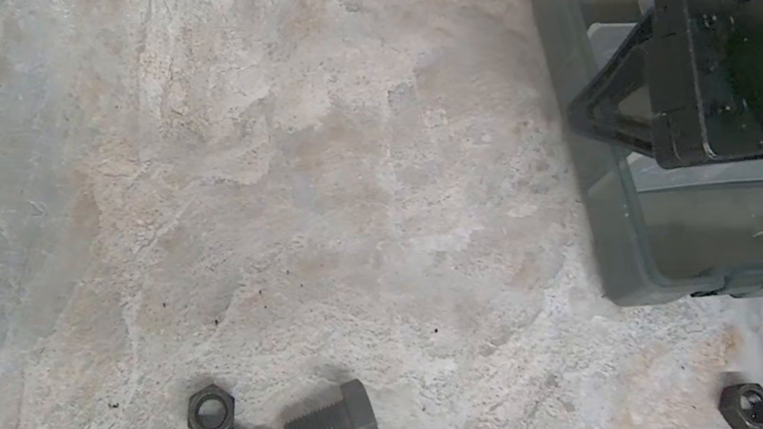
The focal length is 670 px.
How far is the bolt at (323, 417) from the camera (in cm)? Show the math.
Real size ≈ 3.9 cm
Opposite edges: (287, 423), (372, 410)
Apparent size = √((372 - 287)² + (423 - 410)²) = 86 px
Distance = focal length · real size / apparent size = 670 · 3.9 / 86 = 30.4 cm
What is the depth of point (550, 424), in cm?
32.2
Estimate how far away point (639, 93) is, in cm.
32.6
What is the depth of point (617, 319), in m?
0.35
